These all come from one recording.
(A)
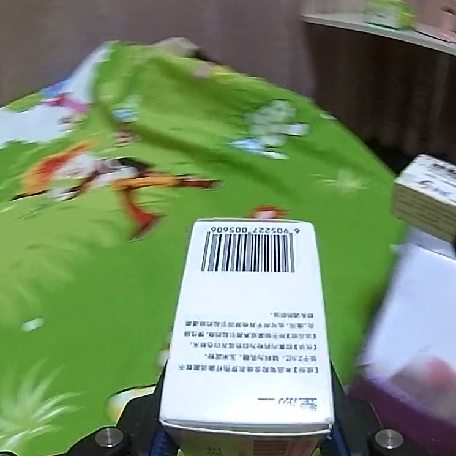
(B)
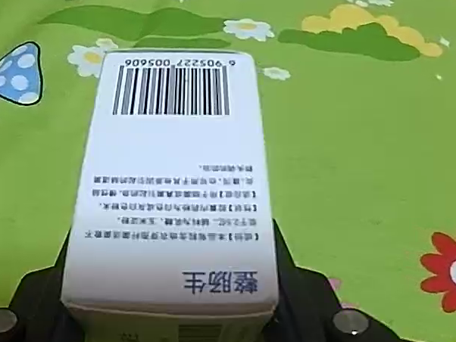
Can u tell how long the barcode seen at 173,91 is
1.0 inches
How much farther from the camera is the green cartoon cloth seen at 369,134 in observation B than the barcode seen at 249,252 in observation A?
1.7 inches
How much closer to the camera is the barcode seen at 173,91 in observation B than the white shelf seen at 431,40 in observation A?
24.6 inches
